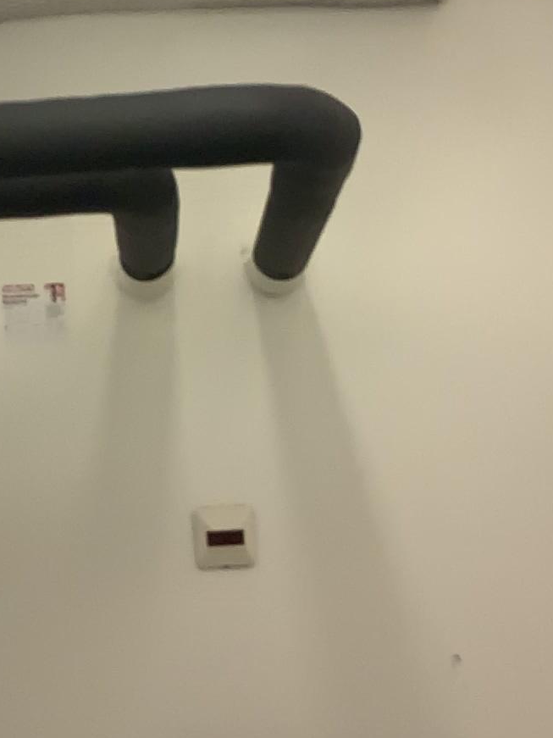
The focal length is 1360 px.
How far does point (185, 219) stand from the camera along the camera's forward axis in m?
2.04

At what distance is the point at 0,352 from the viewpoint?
6.66 ft

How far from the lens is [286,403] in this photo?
2068 mm

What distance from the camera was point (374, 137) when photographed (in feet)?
7.03

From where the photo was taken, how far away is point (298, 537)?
205 centimetres

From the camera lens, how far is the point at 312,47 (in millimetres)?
2157

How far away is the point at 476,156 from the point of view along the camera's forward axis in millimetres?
2159

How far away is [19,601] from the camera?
6.53ft

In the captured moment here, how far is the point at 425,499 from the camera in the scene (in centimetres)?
208

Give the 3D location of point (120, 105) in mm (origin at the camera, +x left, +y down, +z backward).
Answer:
(153, -260, -1327)
